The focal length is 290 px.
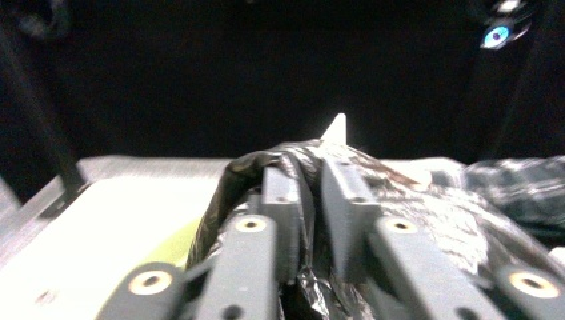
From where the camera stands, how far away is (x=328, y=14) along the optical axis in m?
1.101

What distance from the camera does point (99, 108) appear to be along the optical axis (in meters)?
1.381

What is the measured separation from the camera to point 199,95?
1.319 m

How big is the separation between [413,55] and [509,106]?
42.0 cm

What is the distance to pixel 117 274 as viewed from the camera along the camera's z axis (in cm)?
39.4

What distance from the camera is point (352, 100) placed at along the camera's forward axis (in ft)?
4.209

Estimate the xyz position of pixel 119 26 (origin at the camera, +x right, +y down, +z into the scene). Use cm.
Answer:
(-66.2, -54.6, 117.1)

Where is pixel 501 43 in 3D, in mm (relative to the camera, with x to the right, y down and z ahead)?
(826, -435, 1071)

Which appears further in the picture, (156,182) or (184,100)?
(184,100)

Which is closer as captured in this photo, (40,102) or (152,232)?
(152,232)

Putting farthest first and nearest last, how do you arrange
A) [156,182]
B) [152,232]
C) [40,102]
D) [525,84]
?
[40,102] → [525,84] → [156,182] → [152,232]

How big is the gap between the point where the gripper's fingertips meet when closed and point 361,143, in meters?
1.342

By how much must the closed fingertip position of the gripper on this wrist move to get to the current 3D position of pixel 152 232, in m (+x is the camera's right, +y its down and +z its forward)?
(-0.216, 0.111, 0.347)

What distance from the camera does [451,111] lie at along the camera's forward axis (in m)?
1.283

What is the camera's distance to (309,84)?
1256 millimetres

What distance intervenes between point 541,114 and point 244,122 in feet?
3.932

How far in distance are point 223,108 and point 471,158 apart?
118.3 cm

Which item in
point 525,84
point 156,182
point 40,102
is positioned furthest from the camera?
point 40,102

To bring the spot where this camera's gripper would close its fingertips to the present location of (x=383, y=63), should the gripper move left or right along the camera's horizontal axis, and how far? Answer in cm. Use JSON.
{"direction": "right", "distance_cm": 41.0}

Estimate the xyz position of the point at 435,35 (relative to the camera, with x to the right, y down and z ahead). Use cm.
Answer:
(60.3, -48.6, 112.1)

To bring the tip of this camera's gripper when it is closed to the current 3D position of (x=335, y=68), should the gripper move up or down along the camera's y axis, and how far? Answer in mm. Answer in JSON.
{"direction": "up", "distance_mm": 388}

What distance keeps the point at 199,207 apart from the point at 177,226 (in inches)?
2.02

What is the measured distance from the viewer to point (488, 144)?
124.2 centimetres

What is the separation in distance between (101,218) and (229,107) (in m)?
0.917

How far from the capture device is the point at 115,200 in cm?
53.3

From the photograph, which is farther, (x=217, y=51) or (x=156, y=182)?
(x=217, y=51)

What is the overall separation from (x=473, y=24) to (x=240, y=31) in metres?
0.903
